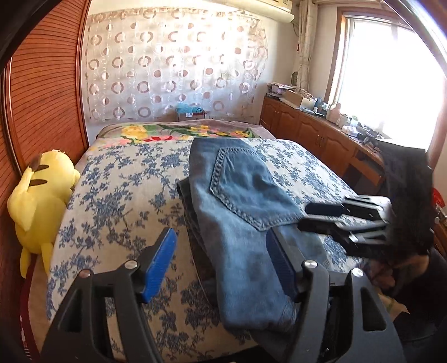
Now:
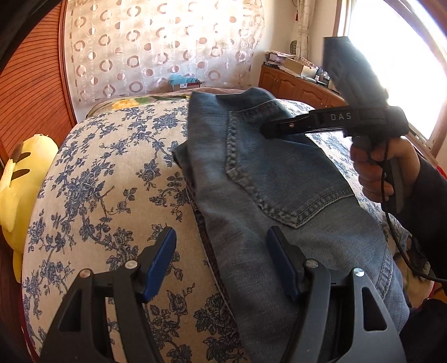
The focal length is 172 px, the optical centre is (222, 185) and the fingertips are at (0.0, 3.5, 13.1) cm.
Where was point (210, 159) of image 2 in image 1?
[204, 188]
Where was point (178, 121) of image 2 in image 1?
[181, 161]
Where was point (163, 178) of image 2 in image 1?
[168, 207]
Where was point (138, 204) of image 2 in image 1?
[150, 222]
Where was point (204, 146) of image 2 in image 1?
[199, 179]
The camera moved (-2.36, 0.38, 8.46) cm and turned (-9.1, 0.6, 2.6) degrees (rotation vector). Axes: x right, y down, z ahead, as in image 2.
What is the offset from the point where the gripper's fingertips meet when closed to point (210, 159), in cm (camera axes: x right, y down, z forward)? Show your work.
Same point in image 1: (204, 188)
Lens distortion: small
Without the rotation = (204, 188) rotated by (9.1, -0.6, -2.6) degrees = (202, 161)
Disparity in x = 202 - 210 = -8 px, too small to triangulate
Depth ~ 15.4 cm
Right of the camera = (x - centre x) * depth / focal length = (210 - 222) * 15.4 / 172 = -1.1 cm
Down from the camera = (y - centre y) * depth / focal length = (159 - 185) * 15.4 / 172 = -2.3 cm
Offset = (right, down, depth) - fingertips = (-1.1, -2.3, 15.4) - (0.0, 3.5, 13.1) = (-1.1, -5.8, 2.3) cm
Between the fingers? no
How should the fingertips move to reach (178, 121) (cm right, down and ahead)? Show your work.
Same point in image 1: (181, 161)
Lens distortion: too large to triangulate
Depth ~ 28.4 cm
Right of the camera ~ -7.8 cm
Down from the camera ~ -11.5 cm
Offset = (right, down, depth) - fingertips = (-7.8, -11.5, 28.4) - (0.0, 3.5, 13.1) = (-7.8, -15.0, 15.3) cm
Between the fingers? no
